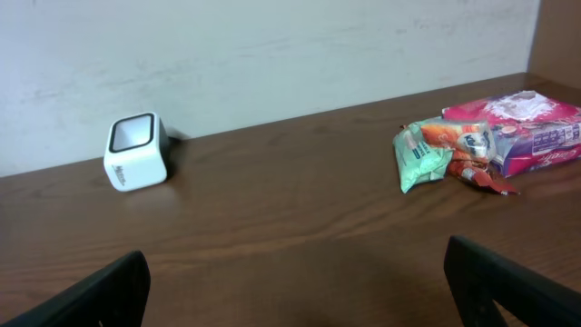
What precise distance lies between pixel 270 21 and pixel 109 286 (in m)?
0.520

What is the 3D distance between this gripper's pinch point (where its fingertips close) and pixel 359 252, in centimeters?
22.6

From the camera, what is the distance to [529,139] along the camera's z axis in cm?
33.3

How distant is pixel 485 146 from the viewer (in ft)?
1.087

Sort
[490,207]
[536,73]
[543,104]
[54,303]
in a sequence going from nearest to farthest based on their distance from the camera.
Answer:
[54,303] < [490,207] < [543,104] < [536,73]

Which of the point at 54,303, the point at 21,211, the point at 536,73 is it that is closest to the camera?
the point at 54,303

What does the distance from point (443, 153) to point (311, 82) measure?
0.993ft

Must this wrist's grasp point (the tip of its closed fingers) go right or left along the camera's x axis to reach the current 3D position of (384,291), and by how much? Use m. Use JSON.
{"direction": "right", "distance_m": 0.086}

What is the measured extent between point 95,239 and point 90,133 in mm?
280

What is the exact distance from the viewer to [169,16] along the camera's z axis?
0.488 meters

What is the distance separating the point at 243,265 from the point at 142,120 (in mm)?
326

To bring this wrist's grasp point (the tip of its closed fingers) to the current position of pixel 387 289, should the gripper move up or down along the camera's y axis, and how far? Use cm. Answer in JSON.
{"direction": "down", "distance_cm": 7.8}

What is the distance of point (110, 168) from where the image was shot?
44.4 cm

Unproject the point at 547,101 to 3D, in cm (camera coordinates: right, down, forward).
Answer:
(33.4, -7.8, 37.5)

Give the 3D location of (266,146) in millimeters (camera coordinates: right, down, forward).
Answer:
(-39, -28, 531)

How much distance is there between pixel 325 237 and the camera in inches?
12.82

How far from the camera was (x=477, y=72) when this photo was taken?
0.614 m

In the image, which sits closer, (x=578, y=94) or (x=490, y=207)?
(x=490, y=207)

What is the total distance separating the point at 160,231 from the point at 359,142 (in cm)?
32.9

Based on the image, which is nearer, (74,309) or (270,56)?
(74,309)

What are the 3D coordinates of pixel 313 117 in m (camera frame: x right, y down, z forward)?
(0.053, -0.092, 0.605)

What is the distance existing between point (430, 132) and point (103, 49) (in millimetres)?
538

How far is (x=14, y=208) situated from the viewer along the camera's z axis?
0.493 meters

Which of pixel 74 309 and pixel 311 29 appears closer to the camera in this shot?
pixel 74 309

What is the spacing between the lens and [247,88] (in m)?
0.570

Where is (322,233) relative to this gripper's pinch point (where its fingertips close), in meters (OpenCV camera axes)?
(0.039, 0.045, 0.237)

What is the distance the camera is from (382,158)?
0.438 meters
